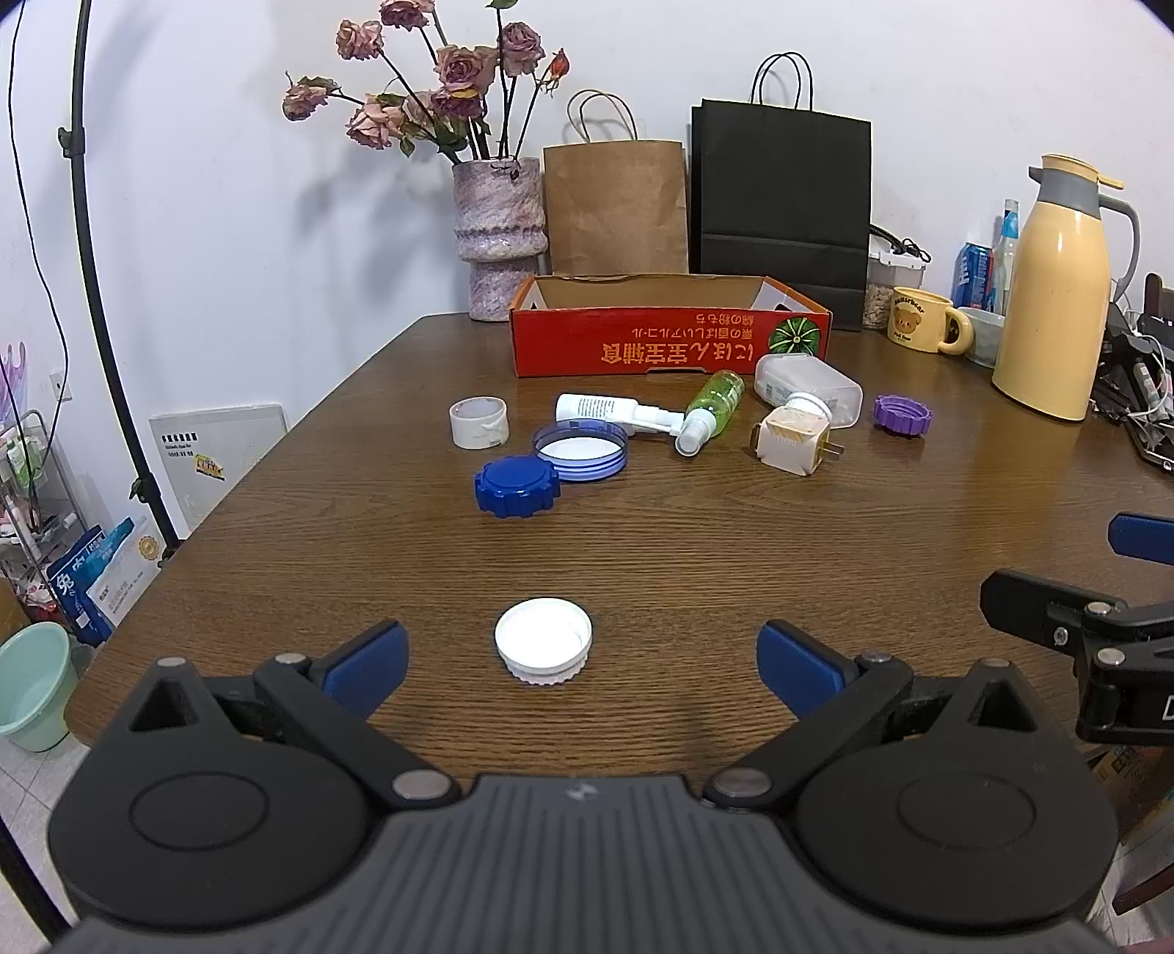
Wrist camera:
### Towing the yellow bear mug and the blue ridged cap near (x=511, y=485) away from the lens together, is the blue ridged cap near (x=511, y=485) the trailing one?
A) no
B) yes
B

### Sorting the small white cap near (x=544, y=637) and the blue ridged cap near (x=511, y=485) by pixel row counted from the top, largest first, which ends up first in the list: the small white cap near (x=544, y=637) or the blue ridged cap near (x=511, y=485)?
A) the small white cap
B) the blue ridged cap
A

### If a loop walks image rows from top to bottom, which of the small white cap near (x=544, y=637) or the blue ridged cap near (x=511, y=485) does it hit last?
A) the blue ridged cap
B) the small white cap
B

### Assuming the small white cap near (x=544, y=637) and the yellow bear mug were identical in real size, which would cover fewer pixels, the yellow bear mug or the small white cap near (x=544, y=637)?
A) the small white cap
B) the yellow bear mug
B

### Along the camera's left-right direction, which way would the yellow bear mug have to move to get farther from the small white cap near (x=544, y=637): left or right?
A) right
B) left
A

### A rope from the camera is just long enough to reach the small white cap near (x=544, y=637). Would it reach the blue ridged cap near (x=511, y=485) too?
A) yes
B) no
B

